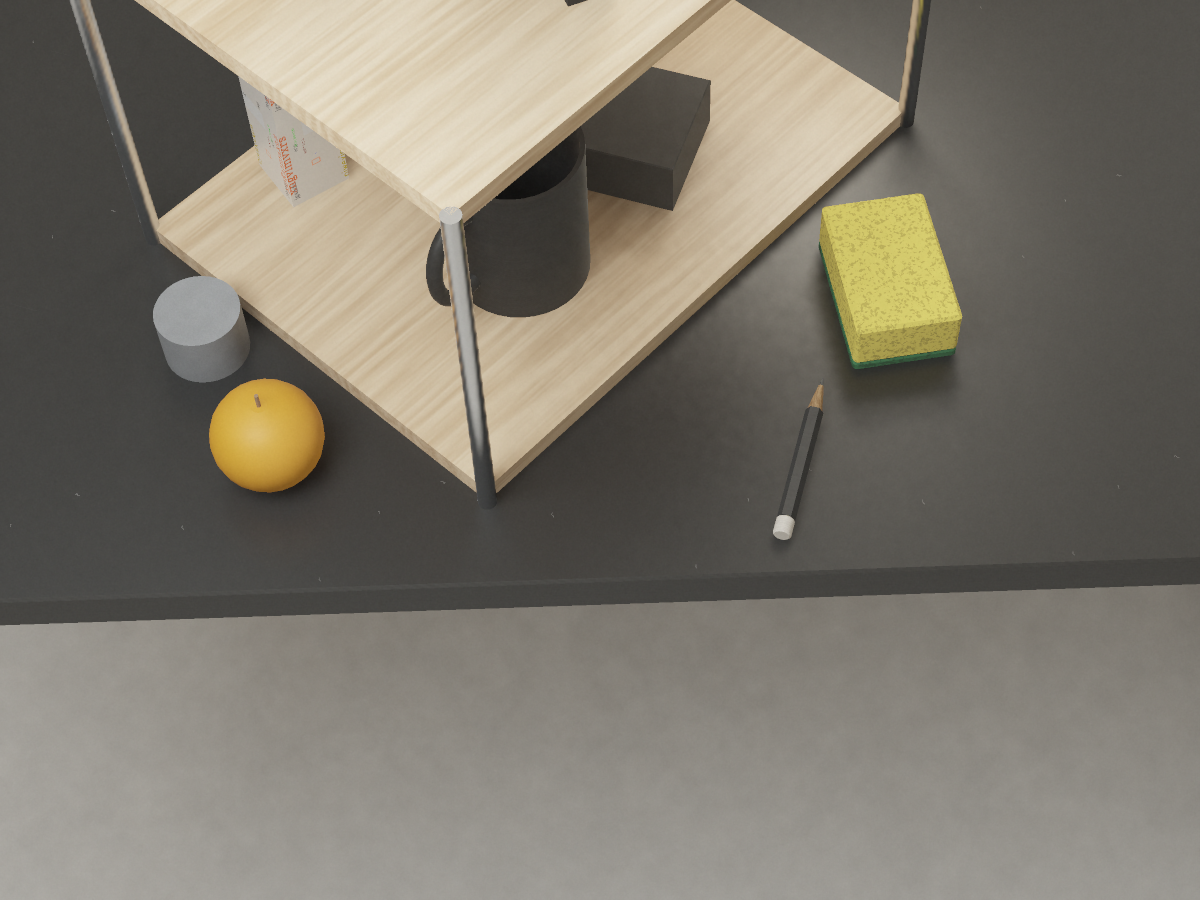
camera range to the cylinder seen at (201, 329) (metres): 1.29
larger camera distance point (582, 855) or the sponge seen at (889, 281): point (582, 855)
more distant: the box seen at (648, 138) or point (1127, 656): point (1127, 656)
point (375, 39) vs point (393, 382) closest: point (375, 39)
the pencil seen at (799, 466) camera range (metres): 1.26
